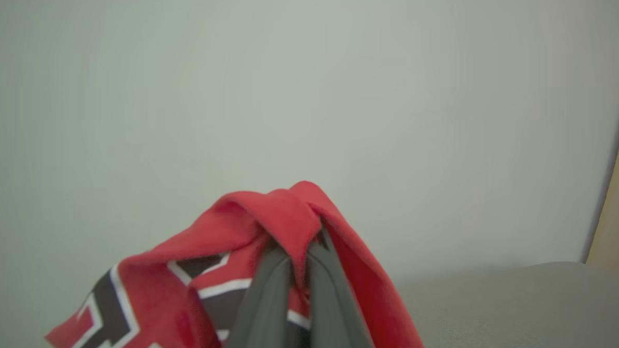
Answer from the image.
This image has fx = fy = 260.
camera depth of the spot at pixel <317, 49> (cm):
55.3
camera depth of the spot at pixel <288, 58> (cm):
54.2
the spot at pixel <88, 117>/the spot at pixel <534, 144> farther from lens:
spot at pixel <534, 144>
